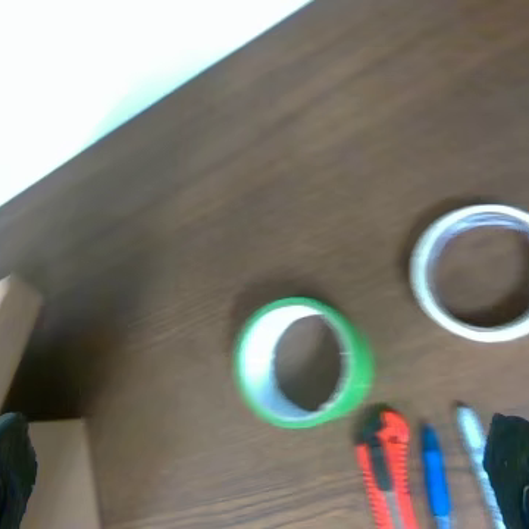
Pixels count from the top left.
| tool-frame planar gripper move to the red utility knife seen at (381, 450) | right: 3 inches and down: 7 inches |
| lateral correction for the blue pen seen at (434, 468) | right |
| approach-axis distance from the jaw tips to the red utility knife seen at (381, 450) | 7 inches |
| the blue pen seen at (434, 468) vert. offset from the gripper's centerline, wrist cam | down: 7 inches |
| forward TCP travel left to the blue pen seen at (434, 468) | 6 inches |
